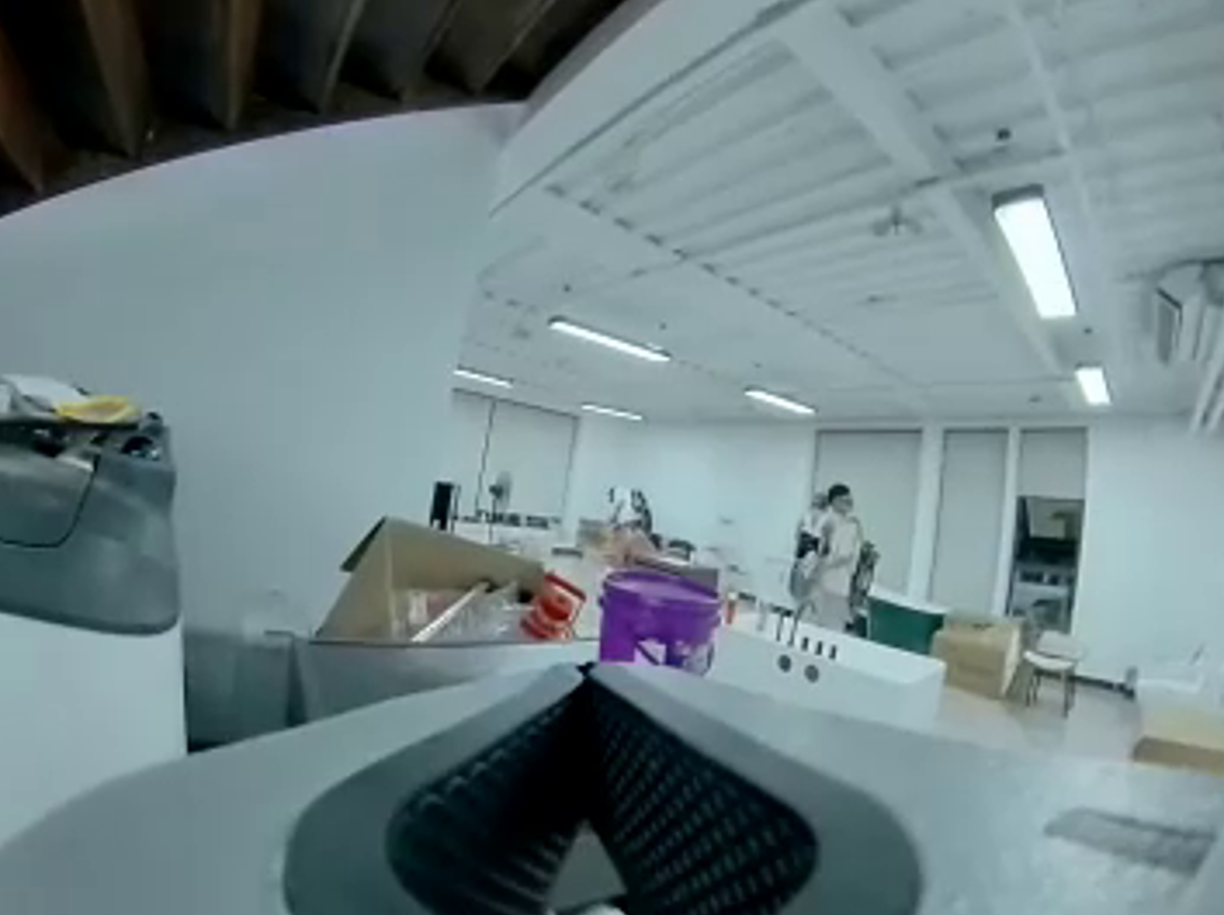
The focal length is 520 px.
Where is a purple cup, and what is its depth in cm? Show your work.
Pixel: (660, 622)
Edges: (600, 607), (721, 621)
Size in the image = √((721 − 600)² + (621 − 607)²) = 122 px
Physical size ≈ 15.7 cm
Depth = focal length × physical size / size in the image = 520 × 15.7 / 122 = 66.9 cm
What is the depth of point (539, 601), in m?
1.090
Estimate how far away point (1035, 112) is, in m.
1.449
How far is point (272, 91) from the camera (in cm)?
126.8
